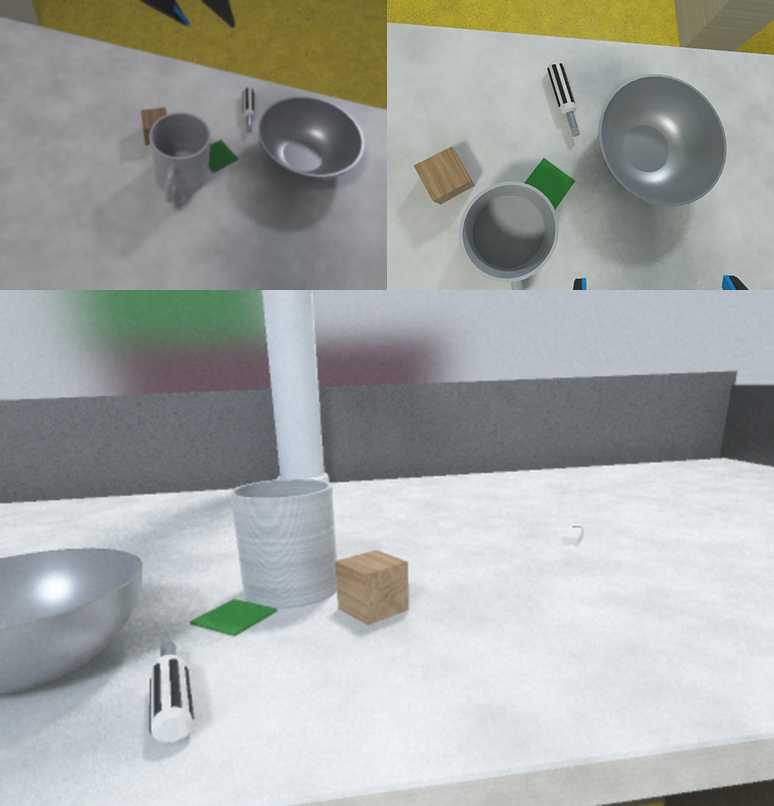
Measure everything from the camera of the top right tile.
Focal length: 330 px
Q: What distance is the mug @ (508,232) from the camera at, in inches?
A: About 14.5 in.
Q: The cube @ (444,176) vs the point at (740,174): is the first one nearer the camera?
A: Yes
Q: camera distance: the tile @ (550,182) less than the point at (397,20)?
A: Yes
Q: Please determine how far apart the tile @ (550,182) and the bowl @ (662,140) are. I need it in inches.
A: About 6.2 in, straight-line.
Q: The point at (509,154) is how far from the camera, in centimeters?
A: 39.3 cm.
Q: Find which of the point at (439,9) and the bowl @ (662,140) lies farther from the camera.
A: It would be the point at (439,9).
